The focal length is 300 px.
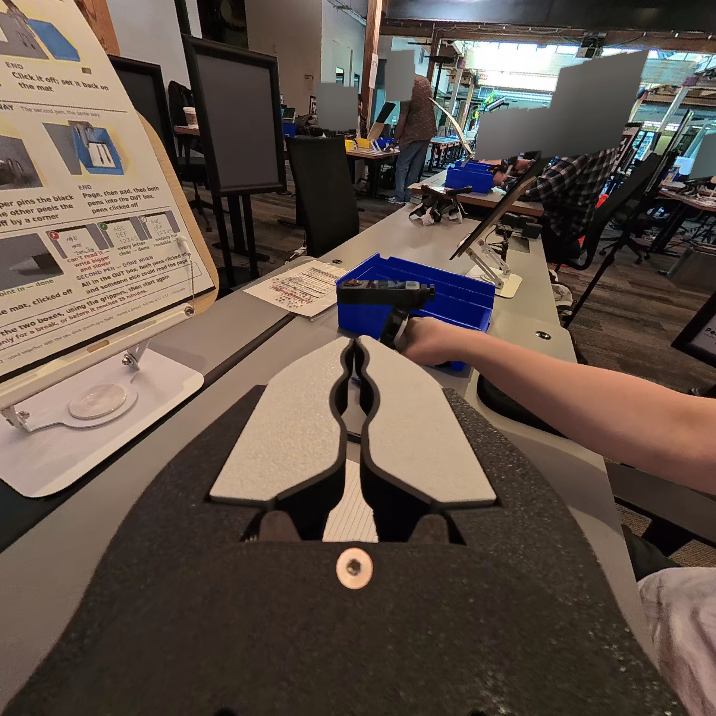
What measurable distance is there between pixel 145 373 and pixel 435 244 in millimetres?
1136

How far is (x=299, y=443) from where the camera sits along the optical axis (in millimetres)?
76

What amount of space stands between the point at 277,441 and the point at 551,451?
1.614ft

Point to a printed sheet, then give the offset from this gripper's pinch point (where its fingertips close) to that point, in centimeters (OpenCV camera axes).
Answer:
(302, 286), offset (-13.9, -17.2, 61.3)

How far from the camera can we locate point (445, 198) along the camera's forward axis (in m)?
1.614

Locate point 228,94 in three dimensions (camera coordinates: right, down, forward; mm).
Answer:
(-320, -650, 740)

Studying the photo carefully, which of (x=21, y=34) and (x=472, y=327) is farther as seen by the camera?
(x=472, y=327)

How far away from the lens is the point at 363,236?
124.1 centimetres

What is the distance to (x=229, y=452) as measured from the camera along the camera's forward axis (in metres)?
0.073

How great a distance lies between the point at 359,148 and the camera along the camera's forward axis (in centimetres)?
422.5

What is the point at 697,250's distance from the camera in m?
3.020

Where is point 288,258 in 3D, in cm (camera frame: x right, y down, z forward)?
(-61.2, -87.4, 264.2)

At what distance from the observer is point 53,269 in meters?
0.274

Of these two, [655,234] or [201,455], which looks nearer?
[201,455]

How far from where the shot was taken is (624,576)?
0.320 m

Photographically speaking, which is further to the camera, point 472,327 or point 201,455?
point 472,327

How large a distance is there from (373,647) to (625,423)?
0.421 metres

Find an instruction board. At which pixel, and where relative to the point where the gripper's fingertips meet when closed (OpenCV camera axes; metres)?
(77,217), offset (-0.267, -0.127, 0.143)

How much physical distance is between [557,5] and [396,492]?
6687 mm
